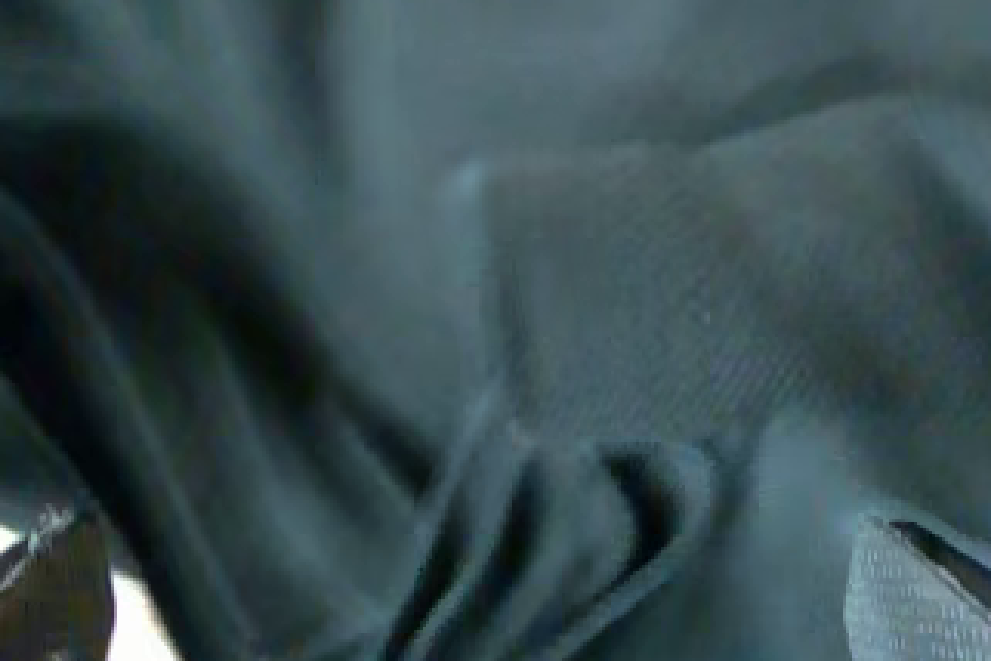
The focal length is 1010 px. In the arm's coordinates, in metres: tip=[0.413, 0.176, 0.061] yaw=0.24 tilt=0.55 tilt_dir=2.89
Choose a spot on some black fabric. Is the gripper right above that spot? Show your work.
Black fabric: pixel (782, 307)
Where the gripper would land: (648, 421)
Error right in the picture ≈ 0.015 m
Error up in the picture ≈ 0.015 m
Picture right, in the arm's axes = (cos(yaw), sin(yaw)) = (cos(0.24), sin(0.24)) = (0.971, 0.238)
Picture up, in the arm's axes = (-sin(yaw), cos(yaw)) = (-0.238, 0.971)
Move = error right · picture right + error up · picture up = 0.015 · (0.971, 0.238) + 0.015 · (-0.238, 0.971) = (0.011, 0.018) m
New position = tip + move = (0.413, 0.176) + (0.011, 0.018) = (0.424, 0.194) m
Distance to move = √(0.011² + 0.018²) = 0.021 m
Lined up (within 0.02 m)? 0.021 ≥ 0.02, so no
